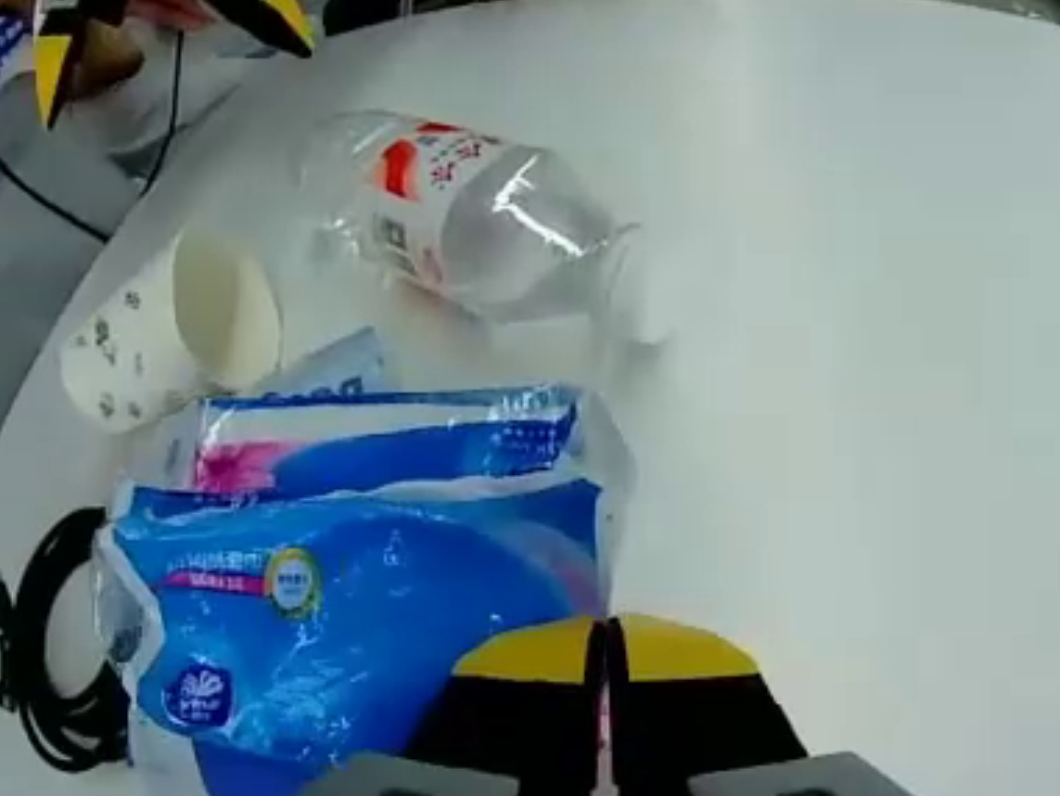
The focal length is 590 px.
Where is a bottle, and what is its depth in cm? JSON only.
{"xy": [471, 215], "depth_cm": 17.4}
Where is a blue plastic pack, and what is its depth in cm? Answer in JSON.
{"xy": [312, 622], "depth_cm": 11.4}
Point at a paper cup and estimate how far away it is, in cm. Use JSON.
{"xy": [187, 329], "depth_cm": 16.3}
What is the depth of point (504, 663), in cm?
9.0
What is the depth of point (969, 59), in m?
0.32
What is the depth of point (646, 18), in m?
0.38
